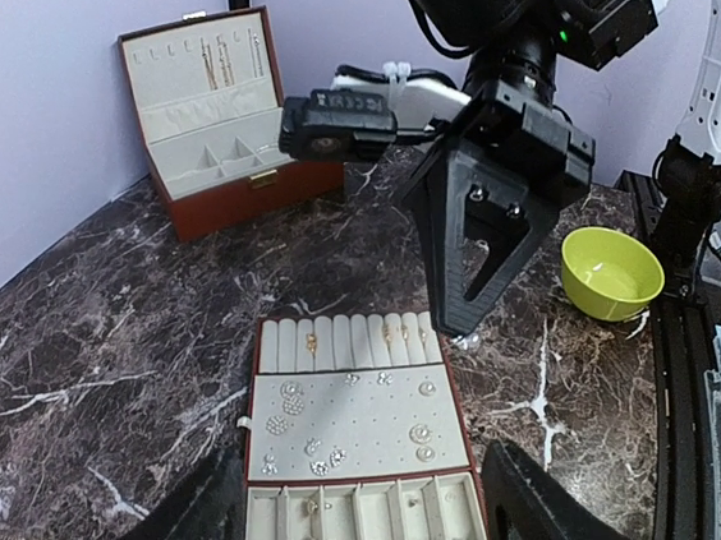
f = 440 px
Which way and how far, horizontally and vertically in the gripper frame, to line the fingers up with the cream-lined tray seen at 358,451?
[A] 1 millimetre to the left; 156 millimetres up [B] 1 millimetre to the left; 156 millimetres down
[B] 1 millimetre to the left; 156 millimetres down
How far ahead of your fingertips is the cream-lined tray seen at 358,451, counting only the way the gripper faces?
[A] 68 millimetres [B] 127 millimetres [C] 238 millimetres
[B] 127 millimetres
